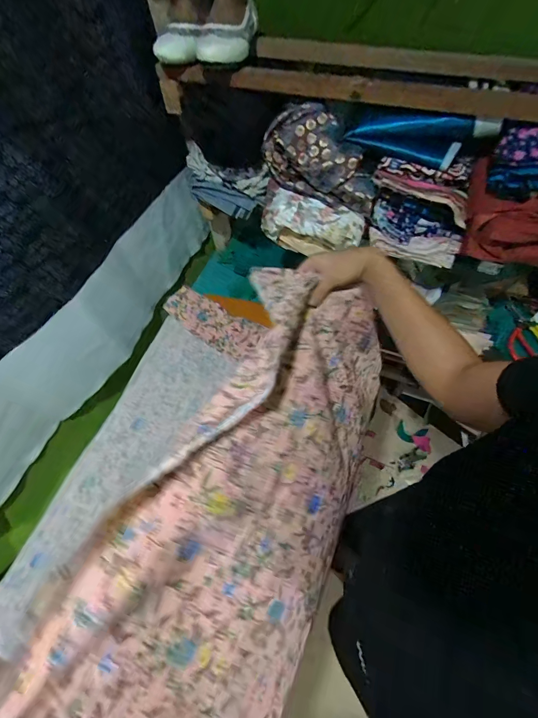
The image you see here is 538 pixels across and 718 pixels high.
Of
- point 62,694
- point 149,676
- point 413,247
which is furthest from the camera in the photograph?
point 413,247

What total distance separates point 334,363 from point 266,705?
423 millimetres

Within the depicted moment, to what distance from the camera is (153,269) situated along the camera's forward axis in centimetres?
93.3

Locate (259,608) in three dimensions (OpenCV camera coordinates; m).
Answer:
(-0.010, 0.285, 0.391)

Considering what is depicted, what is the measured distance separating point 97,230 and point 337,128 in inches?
19.85

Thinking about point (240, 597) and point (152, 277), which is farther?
point (152, 277)

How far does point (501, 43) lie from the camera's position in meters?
0.59

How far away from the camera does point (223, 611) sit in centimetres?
36.7

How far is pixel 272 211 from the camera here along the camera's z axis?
26.86 inches

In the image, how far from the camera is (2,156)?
51.4 centimetres

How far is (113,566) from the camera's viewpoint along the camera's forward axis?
0.31 m

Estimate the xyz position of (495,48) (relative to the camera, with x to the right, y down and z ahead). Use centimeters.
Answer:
(40.5, -55.4, 61.2)

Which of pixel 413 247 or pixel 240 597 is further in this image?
pixel 413 247

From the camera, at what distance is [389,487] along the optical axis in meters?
1.26

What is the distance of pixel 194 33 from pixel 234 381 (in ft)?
2.06

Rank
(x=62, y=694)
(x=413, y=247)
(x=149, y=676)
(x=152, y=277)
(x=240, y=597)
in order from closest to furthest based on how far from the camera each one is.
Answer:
1. (x=62, y=694)
2. (x=149, y=676)
3. (x=240, y=597)
4. (x=413, y=247)
5. (x=152, y=277)

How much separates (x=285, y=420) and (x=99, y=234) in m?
0.58

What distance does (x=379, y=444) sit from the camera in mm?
1349

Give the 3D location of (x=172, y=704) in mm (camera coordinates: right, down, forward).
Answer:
(-93, 332, 330)

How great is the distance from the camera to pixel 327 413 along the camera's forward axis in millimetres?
471

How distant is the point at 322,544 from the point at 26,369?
695 mm

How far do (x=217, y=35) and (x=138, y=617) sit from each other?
2.779 feet

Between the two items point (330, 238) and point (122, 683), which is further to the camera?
point (330, 238)
